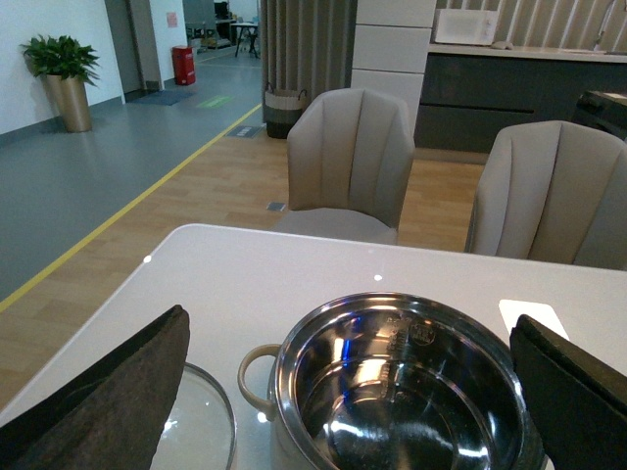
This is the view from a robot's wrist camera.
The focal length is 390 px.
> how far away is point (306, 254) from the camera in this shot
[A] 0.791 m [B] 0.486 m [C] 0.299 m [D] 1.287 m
A
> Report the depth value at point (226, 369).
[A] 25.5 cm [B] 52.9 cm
B
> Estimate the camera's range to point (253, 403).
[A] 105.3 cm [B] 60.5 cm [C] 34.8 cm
C
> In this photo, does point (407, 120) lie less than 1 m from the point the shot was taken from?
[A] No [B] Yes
A
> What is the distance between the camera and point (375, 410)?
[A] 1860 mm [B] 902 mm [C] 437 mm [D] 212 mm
C
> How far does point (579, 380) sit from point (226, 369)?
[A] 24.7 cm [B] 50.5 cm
B
